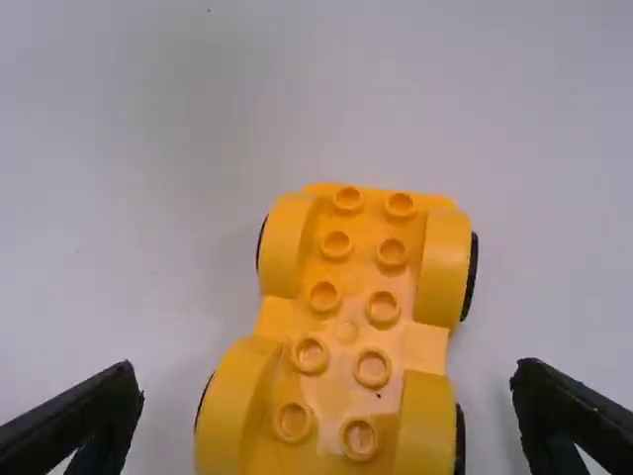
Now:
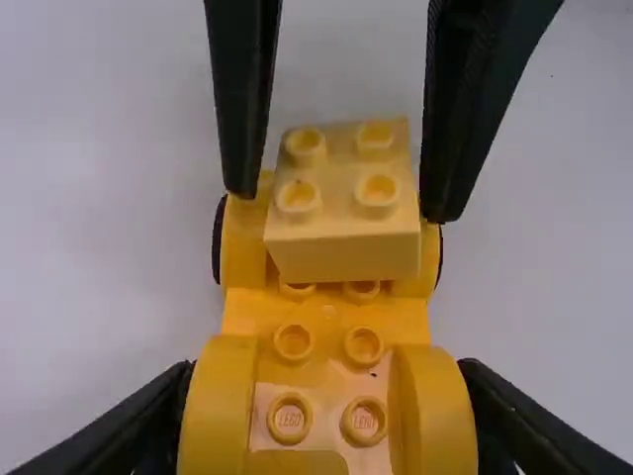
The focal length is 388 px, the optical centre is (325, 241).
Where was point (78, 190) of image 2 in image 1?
[148, 204]
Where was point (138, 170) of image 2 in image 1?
[188, 176]
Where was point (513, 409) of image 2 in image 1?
on the gripper
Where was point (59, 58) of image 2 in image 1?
[99, 104]
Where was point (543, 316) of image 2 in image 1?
[566, 203]
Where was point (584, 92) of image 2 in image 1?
out of view
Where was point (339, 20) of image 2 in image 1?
out of view
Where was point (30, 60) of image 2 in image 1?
[79, 114]
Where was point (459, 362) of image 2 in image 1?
on the gripper
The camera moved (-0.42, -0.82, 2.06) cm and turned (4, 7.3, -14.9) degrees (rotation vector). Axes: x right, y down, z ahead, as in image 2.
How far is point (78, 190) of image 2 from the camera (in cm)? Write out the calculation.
Match in image 1: (148, 204)
Lens distortion: small
Without the rotation = (148, 204) rotated by (-4, -7.3, 14.9) degrees = (100, 176)
Disparity in x = 100 − 78 = 22 px
Pixels from centre = 100 − 325 = -225 px
Depth = (focal length × move right − pixels from centre × move ahead) / disparity = (388 × (-0.42) − (-225) × 2.06) / 22 = (-162.96 − (-463.5)) / 22 = 300.54 / 22 = 13.7 cm
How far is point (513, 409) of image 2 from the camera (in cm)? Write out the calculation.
Match in image 1: it moves with the camera, so can't triangulate
Estimated depth ≈ 6.7 cm
